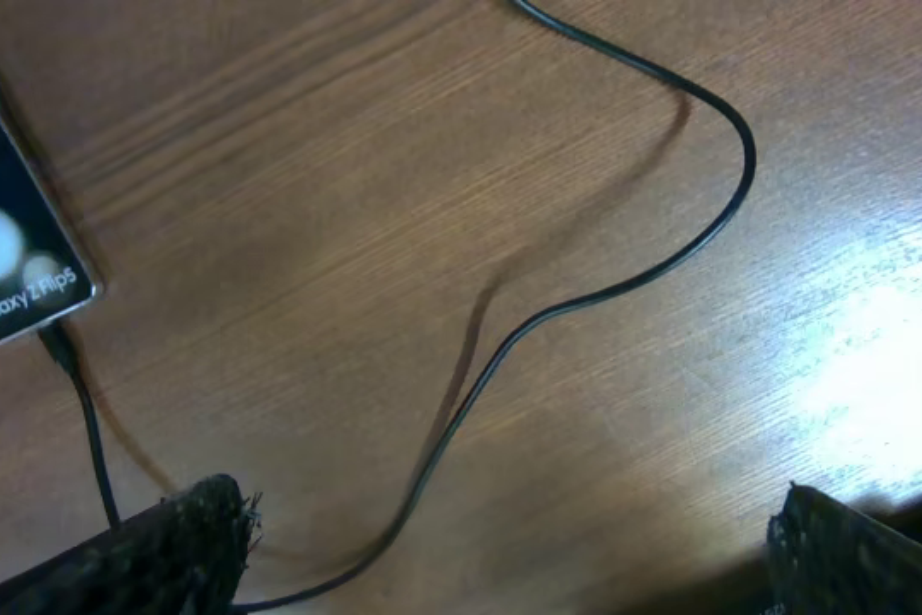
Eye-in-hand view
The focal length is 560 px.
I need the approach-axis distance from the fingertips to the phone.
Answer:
17.8 cm
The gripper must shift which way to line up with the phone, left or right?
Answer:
left
